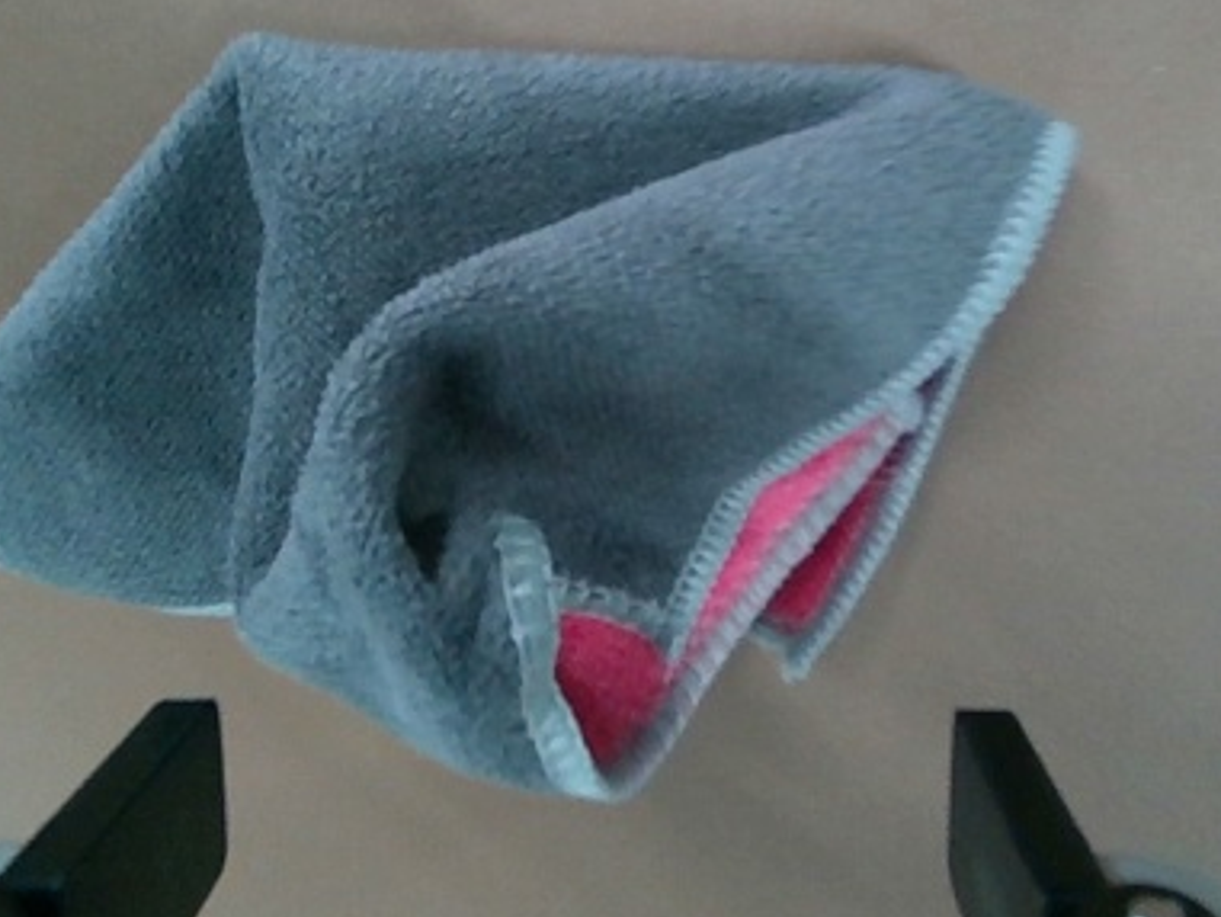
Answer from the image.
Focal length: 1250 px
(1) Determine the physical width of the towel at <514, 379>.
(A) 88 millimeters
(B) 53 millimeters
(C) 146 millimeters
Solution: C
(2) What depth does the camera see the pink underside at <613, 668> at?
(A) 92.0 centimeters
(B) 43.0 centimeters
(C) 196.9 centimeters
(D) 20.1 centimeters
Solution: D
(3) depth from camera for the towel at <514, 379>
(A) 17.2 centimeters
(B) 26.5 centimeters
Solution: A
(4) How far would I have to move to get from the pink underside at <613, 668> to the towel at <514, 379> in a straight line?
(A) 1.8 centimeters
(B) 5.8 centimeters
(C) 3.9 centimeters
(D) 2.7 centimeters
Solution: B
